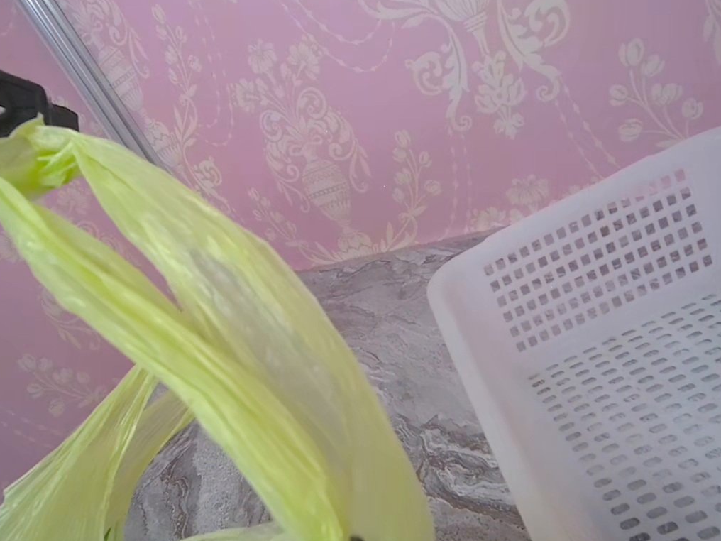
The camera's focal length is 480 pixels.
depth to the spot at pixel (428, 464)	38.7 centimeters
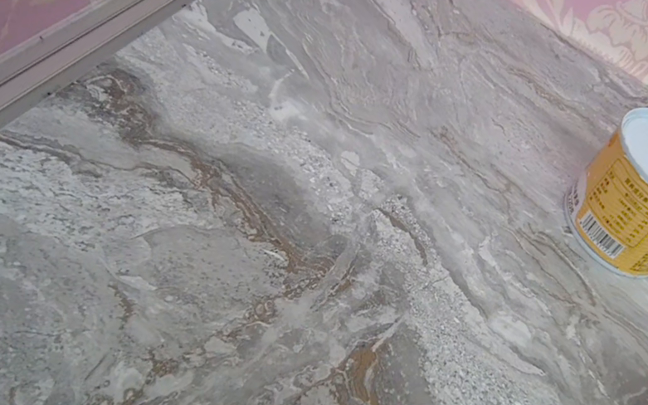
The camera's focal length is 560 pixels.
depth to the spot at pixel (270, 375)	23.3 centimeters
